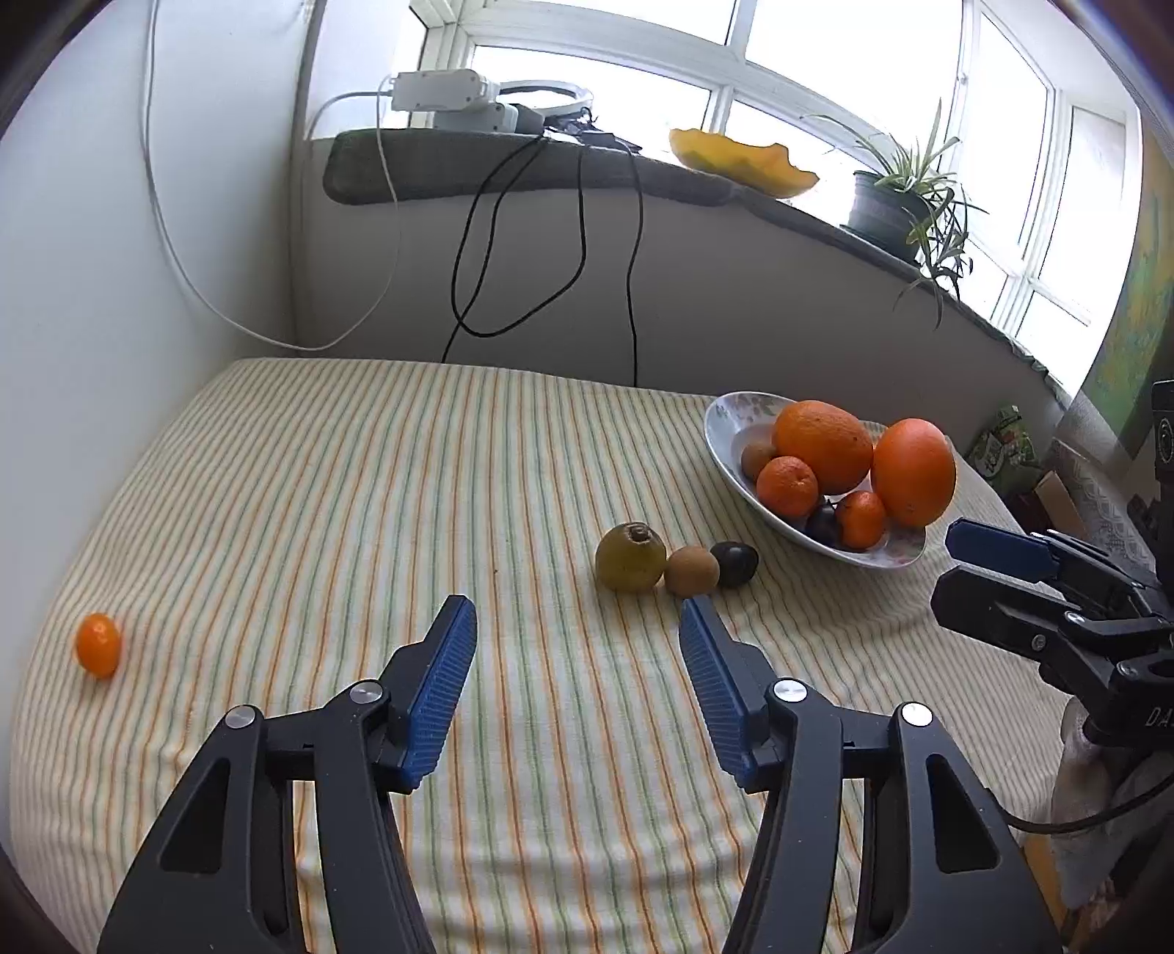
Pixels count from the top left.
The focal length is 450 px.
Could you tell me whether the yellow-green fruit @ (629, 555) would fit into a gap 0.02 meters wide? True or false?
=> false
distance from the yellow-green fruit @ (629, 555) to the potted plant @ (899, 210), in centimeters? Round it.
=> 63 centimeters
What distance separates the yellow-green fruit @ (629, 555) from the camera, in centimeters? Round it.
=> 19 centimeters
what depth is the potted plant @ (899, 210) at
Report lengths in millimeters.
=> 418 millimeters
